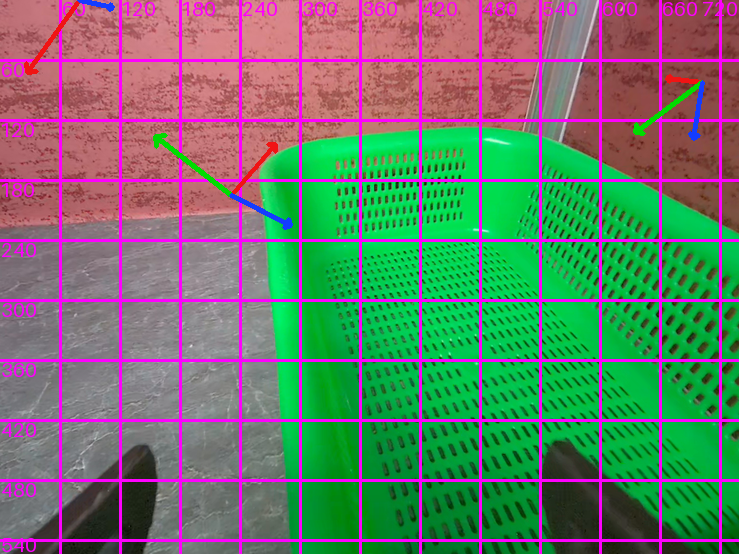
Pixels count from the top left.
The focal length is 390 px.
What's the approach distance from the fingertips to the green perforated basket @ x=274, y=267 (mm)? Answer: 115mm
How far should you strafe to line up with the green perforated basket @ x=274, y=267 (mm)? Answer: left 33mm
